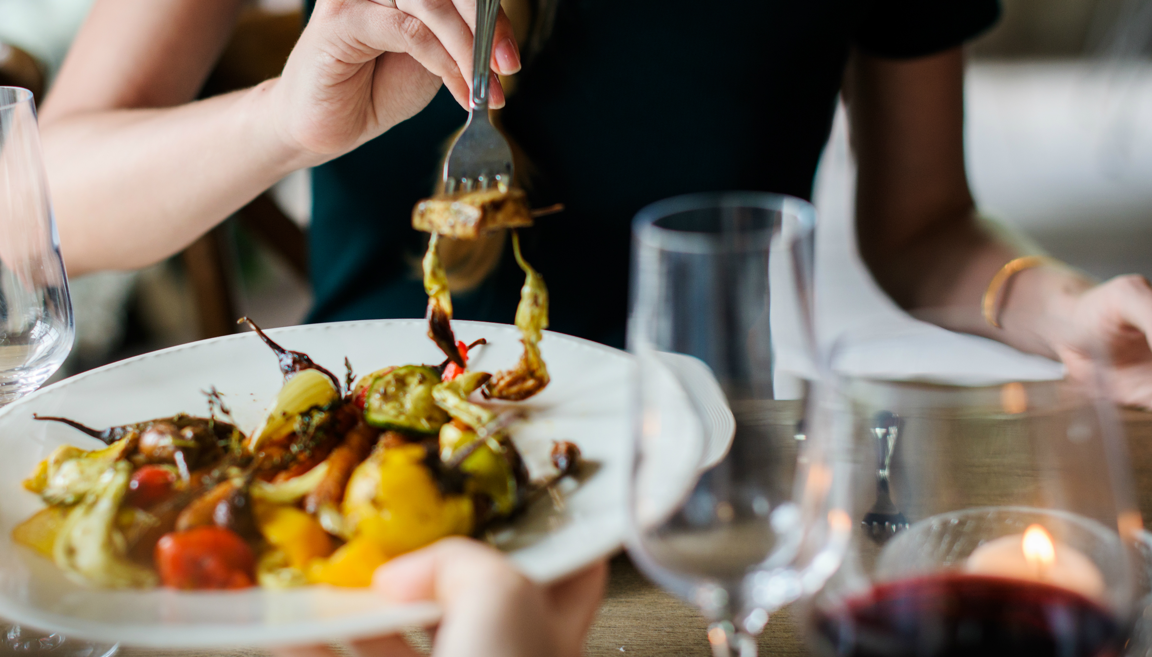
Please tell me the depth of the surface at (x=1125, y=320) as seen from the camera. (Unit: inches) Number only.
27.9
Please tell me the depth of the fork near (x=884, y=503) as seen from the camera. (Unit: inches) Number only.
17.8
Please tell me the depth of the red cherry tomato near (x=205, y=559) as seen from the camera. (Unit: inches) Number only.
19.1
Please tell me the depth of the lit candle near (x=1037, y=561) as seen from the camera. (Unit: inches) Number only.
17.0
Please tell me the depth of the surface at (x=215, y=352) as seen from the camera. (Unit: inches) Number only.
26.8
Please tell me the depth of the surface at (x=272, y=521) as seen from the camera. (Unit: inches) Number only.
20.0
